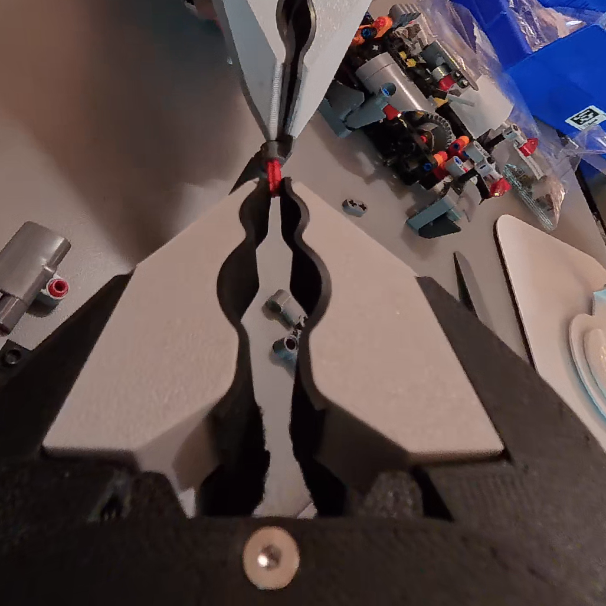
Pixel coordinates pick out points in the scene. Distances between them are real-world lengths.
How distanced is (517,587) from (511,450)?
0.063 feet

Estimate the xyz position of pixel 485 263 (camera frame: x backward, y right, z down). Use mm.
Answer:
(-330, 123, -32)

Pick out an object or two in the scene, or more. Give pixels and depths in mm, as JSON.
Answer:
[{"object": "dark grey connector", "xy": [277, 150], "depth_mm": 149}]

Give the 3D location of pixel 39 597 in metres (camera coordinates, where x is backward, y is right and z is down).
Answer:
(-0.050, -0.026, 0.028)

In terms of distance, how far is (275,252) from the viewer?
0.719 ft

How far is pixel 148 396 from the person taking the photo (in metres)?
0.072

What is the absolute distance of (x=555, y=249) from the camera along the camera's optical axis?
0.396m

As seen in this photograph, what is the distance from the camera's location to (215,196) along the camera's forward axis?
0.686ft

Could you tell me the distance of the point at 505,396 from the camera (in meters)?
0.076

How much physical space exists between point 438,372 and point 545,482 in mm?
19

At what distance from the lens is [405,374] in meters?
0.078

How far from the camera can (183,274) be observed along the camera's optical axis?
9.3 centimetres

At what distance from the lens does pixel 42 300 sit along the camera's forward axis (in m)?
0.148
